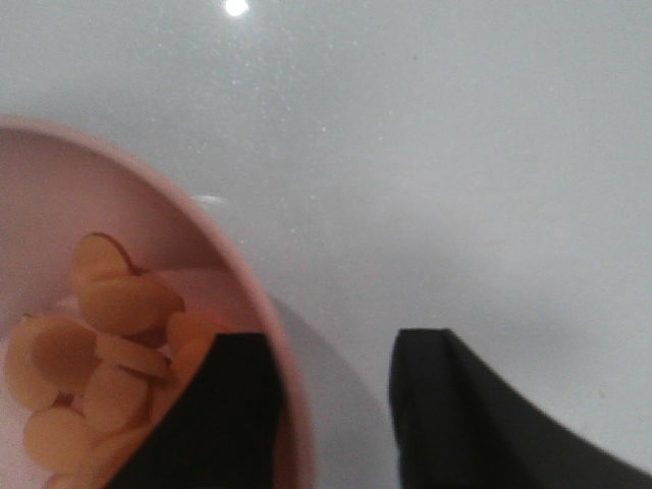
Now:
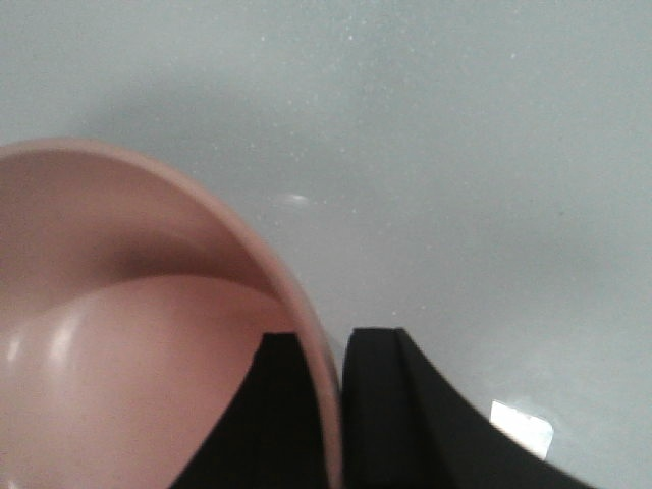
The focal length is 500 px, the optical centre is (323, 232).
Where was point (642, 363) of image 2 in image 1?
[538, 178]
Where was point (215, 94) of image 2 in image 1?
[38, 30]
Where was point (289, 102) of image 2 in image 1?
[119, 17]
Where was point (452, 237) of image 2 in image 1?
[320, 108]
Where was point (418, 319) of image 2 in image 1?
[306, 202]
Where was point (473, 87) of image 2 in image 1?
out of view
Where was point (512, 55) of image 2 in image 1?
out of view
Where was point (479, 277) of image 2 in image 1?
[356, 141]
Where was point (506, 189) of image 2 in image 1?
[360, 46]
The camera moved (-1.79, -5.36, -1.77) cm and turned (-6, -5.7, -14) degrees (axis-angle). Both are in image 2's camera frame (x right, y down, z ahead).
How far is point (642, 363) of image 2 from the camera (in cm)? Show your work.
In image 1: (538, 178)
Lens distortion: small
Without the rotation = (538, 178) rotated by (6, 5.7, 14) degrees = (616, 184)
Parallax in y = 184 - 363 = -179 px
Pixels from centre = 184 - 232 = -48 px
Depth = (focal length * move down - pixels from centre * move ahead) / parallax = (500 * (-5.36) - (-48) * (-1.77)) / (-179) = (-2680 - 84.96) / (-179) = -2764.96 / (-179) = 15.4 cm
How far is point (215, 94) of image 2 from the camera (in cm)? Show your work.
In image 1: (38, 30)
Lens distortion: small
Without the rotation = (38, 30) rotated by (6, 5.7, 14) degrees = (149, -81)
Parallax in y = -81 - 94 = -175 px
Pixels from centre = -81 - 232 = -313 px
Depth = (focal length * move down - pixels from centre * move ahead) / parallax = (500 * (-5.36) - (-313) * (-1.77)) / (-175) = (-2680 - 554.01) / (-175) = -3234.01 / (-175) = 18.5 cm
